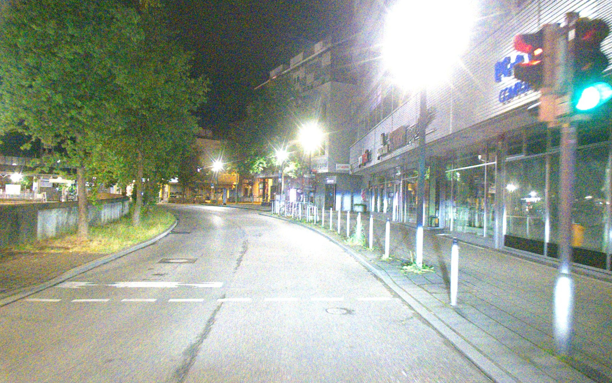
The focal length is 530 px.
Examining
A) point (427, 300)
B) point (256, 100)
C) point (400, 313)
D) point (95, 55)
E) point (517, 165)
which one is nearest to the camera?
point (400, 313)

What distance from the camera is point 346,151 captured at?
1862 inches

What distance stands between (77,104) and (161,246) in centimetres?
466

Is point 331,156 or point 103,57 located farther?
point 331,156

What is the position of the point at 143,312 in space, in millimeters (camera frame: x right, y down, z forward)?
(-2173, 1540, 7072)

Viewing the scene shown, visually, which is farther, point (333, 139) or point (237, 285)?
point (333, 139)

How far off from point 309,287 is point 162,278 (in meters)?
2.86

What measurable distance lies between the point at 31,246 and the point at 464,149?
14417 mm

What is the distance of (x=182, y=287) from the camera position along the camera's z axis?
8.94 metres

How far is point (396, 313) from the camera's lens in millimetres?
7021

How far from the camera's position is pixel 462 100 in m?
14.1

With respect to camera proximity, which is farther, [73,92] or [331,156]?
[331,156]

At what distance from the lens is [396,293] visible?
831 centimetres

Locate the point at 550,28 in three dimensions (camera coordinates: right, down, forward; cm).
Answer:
(228, -145, 487)

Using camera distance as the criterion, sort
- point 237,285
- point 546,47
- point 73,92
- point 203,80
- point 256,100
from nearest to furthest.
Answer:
point 546,47 < point 237,285 < point 73,92 < point 203,80 < point 256,100

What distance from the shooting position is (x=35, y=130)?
13270 millimetres

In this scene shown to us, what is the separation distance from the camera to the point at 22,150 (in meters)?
13.6

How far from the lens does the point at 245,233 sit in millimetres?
21600

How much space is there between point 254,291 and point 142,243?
819cm

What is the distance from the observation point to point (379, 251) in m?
13.7

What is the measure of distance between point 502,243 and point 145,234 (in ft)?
38.6

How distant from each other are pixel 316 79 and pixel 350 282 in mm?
44431

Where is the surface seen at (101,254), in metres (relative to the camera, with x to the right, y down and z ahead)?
(-4.87, 1.43, 12.59)
